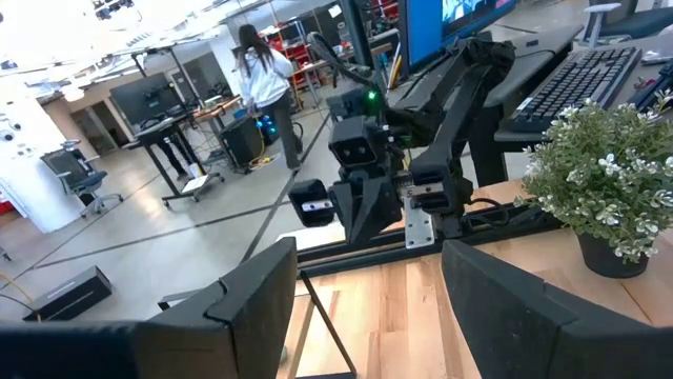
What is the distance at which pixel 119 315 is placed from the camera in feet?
8.392

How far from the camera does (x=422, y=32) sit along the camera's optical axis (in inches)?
31.84

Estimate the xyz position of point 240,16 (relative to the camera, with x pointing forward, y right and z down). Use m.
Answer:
(4.991, -1.463, -2.605)

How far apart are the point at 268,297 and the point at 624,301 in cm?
48.9

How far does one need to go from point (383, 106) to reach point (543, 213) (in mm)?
326

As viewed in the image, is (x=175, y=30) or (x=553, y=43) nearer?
(x=553, y=43)

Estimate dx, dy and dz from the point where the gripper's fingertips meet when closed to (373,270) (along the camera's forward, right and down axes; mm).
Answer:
(503, 52, 119)

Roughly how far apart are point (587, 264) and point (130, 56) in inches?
240.88

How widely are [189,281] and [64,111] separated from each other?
437.8 centimetres

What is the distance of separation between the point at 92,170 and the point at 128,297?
312.2 cm

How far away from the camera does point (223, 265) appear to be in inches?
104.74

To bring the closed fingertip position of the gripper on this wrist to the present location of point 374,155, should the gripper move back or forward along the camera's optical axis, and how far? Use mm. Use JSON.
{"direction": "forward", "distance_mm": 266}

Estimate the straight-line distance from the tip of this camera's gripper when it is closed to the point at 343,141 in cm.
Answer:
26.8

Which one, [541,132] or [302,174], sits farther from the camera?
[302,174]

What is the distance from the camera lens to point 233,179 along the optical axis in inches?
178.91

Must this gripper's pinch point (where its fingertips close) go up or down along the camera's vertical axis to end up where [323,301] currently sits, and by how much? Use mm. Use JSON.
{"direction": "down", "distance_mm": 169}

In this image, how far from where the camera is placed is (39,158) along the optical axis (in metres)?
4.611

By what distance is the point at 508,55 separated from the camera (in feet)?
1.887

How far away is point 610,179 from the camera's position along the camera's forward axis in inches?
13.52

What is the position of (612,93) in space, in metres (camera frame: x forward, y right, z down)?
(0.662, 0.537, -0.196)

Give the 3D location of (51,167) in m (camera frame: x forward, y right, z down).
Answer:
(4.641, -3.977, -0.346)

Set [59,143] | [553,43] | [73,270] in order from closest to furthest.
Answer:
[553,43], [73,270], [59,143]

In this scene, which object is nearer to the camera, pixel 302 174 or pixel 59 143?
pixel 302 174

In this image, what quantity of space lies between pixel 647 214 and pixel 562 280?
160mm

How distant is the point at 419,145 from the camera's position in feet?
1.588

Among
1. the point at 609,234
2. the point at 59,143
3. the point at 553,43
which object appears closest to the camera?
the point at 609,234

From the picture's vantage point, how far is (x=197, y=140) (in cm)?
480.0
